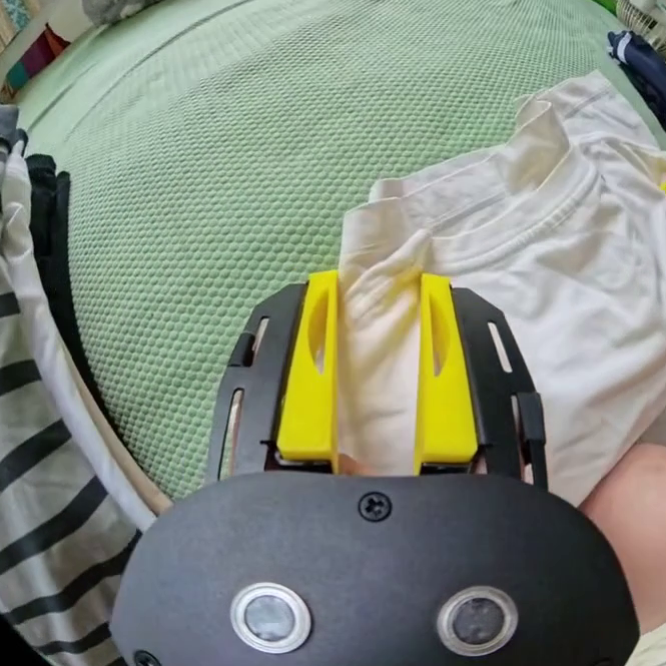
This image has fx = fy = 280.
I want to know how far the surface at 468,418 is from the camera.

0.069m.

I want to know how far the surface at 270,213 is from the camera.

0.157m.

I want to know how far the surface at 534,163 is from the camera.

0.128m.

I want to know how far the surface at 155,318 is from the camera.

0.159m.

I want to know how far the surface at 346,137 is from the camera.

0.157m.

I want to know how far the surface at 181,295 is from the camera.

0.159m.

